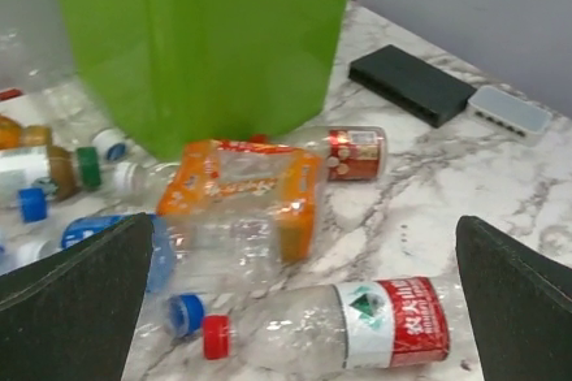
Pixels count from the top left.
[request] Is the tool center point of the end effector to the left of the label?
[reply] Yes
[request] Would a straight-line move of 10 cm from the gripper's fingertips be too short to reach the bottle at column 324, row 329?
[reply] Yes
